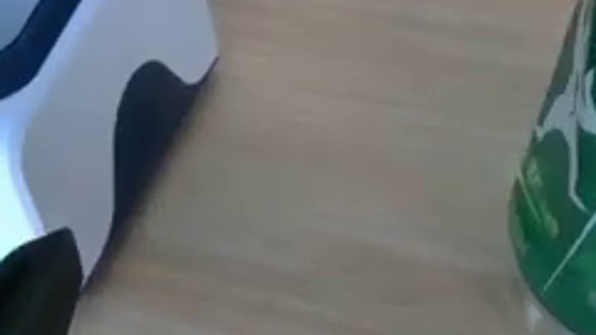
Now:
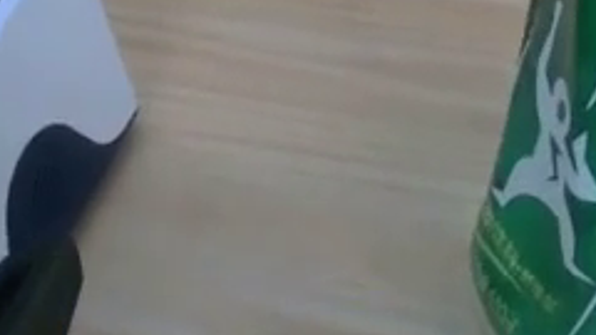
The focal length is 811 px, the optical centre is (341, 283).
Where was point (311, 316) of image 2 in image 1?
[378, 241]
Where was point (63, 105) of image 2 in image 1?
[159, 44]
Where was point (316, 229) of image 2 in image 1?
[381, 167]
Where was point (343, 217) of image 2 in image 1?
[406, 157]
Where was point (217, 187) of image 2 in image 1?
[290, 128]
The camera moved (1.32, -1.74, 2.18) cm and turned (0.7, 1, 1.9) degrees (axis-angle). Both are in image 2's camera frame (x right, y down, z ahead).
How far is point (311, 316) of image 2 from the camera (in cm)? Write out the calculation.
Same point in image 1: (378, 241)
Lens distortion: small
Without the rotation = (378, 241) rotated by (-0.7, -1, -1.9) degrees = (363, 250)
Disparity in y = 250 - 316 = -66 px
Pixels from centre = 250 - 283 = -33 px
Depth = (focal length * move down - pixels from centre * move ahead) / disparity = (811 * (-1.74) - (-33) * 2.18) / (-66) = (-1411.14 - (-71.94)) / (-66) = -1339.2 / (-66) = 20.3 cm
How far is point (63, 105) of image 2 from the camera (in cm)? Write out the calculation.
Same point in image 1: (159, 44)
Lens distortion: small
Without the rotation = (159, 44) rotated by (-0.7, -1, -1.9) degrees = (137, 60)
Disparity in x = 137 - 63 = 74 px
Pixels from centre = 137 - 341 = -204 px
Depth = (focal length * move right - pixels from centre * move ahead) / disparity = (811 * 1.32 - (-204) * 2.18) / 74 = (1070.52 - (-444.72)) / 74 = 1515.24 / 74 = 20.5 cm
